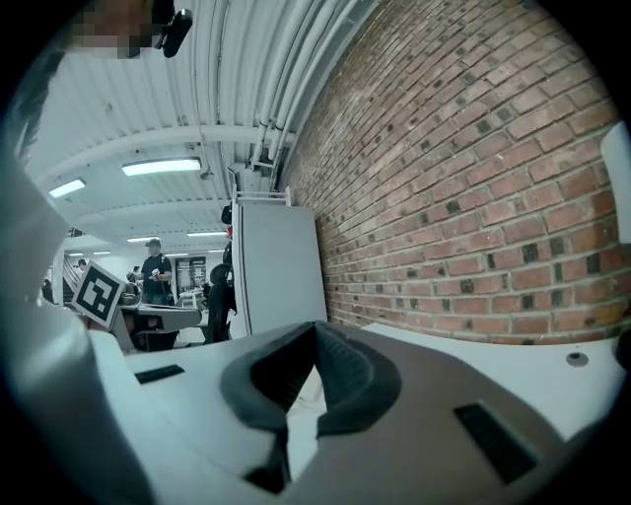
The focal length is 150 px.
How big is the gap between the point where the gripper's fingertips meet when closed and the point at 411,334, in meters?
0.551

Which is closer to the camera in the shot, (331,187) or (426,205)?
(426,205)

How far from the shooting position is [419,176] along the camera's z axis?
0.420 meters

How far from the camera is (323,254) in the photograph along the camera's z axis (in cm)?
108.0

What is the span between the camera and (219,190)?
2.570 meters

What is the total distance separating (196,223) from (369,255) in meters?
4.559

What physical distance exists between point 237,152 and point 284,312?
7.666 ft

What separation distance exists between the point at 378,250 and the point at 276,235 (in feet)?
1.948

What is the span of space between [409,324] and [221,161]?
290.5cm

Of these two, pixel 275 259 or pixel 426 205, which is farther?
pixel 275 259

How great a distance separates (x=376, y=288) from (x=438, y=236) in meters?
0.351

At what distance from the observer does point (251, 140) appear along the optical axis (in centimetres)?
152.1

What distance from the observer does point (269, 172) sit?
6.632 ft

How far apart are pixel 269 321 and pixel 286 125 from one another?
169.5cm

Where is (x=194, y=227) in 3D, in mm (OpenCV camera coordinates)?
(-3471, -690, 3589)

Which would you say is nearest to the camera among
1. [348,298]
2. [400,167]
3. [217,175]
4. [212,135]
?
[400,167]

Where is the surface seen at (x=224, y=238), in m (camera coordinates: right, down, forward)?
(-2.574, -0.371, 3.835)

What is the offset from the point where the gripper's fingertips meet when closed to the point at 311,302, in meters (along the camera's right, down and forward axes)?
(-0.020, 0.268, 0.804)

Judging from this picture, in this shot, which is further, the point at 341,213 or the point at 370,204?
the point at 341,213

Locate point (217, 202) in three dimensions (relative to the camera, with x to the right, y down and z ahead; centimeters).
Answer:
(-217.1, -107.8, 288.1)

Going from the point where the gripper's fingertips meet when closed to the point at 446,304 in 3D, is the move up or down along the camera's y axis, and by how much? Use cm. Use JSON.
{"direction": "down", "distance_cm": 11.3}

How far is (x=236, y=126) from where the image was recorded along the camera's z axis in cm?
137.4

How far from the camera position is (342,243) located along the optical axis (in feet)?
2.836

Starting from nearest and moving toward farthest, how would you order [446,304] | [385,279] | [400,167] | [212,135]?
[446,304], [400,167], [385,279], [212,135]

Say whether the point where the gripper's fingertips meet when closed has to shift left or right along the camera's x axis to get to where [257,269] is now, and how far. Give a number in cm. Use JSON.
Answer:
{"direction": "left", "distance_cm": 32.3}

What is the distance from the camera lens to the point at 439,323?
379 mm

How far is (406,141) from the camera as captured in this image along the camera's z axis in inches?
16.96
